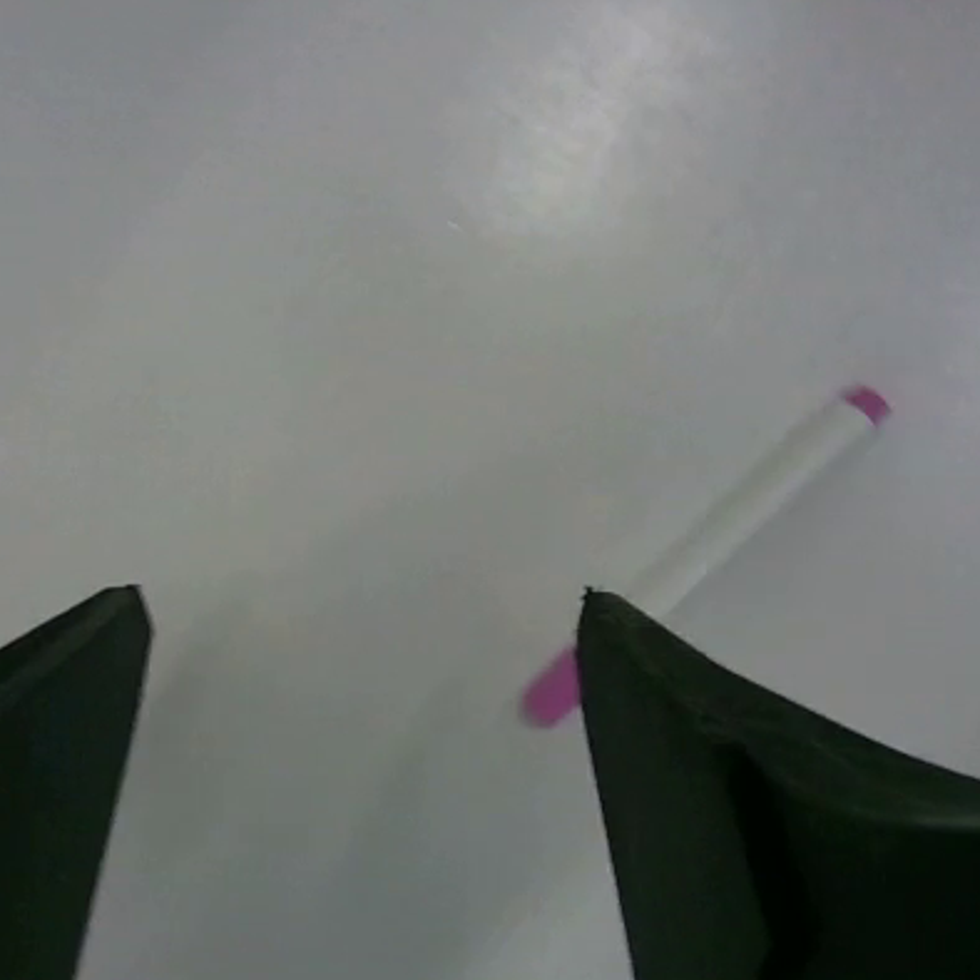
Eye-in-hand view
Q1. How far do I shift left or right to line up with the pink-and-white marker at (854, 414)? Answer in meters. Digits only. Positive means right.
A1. 0.13

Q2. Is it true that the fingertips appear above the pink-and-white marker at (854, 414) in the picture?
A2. no

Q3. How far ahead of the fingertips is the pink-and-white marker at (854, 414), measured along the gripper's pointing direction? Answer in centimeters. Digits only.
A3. 10

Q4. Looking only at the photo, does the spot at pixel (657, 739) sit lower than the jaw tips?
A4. yes

